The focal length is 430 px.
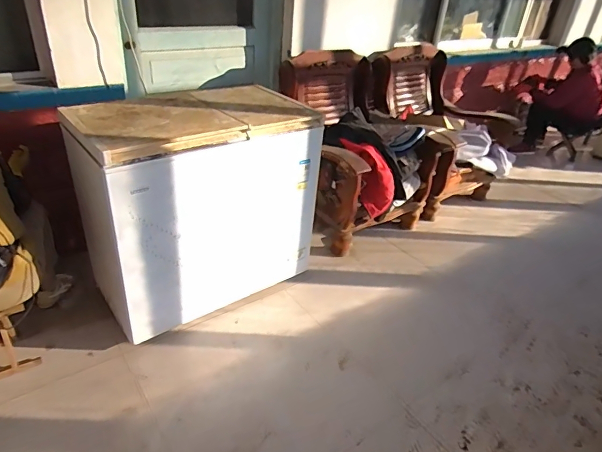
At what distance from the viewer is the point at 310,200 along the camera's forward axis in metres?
1.920

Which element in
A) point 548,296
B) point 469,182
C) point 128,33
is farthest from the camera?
point 469,182

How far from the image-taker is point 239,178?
1.662 metres

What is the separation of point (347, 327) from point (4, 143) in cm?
162.6

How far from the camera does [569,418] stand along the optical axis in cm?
158.0

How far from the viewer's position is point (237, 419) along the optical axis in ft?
4.833

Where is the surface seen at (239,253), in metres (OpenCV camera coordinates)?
(-0.270, 0.121, 1.857)

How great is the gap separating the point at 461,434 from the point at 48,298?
1652 mm

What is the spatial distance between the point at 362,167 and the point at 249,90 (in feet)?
2.087

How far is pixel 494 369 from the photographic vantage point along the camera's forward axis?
1.748 metres

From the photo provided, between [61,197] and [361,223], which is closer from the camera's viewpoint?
[61,197]

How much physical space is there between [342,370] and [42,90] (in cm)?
166.8

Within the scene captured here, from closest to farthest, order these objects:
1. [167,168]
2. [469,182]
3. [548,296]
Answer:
[167,168]
[548,296]
[469,182]

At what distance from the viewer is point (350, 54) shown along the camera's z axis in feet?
8.151

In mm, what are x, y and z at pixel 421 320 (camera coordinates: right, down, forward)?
(532, 417, 1924)

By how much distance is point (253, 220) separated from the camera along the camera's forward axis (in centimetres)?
182.1

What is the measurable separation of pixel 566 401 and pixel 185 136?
1686mm

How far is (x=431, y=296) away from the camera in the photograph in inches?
80.47

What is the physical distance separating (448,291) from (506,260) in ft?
1.596

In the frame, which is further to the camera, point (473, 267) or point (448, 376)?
point (473, 267)

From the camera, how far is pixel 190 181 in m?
1.517

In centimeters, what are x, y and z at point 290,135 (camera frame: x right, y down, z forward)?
(-4.2, -35.8, 168.8)

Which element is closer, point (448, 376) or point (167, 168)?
point (167, 168)
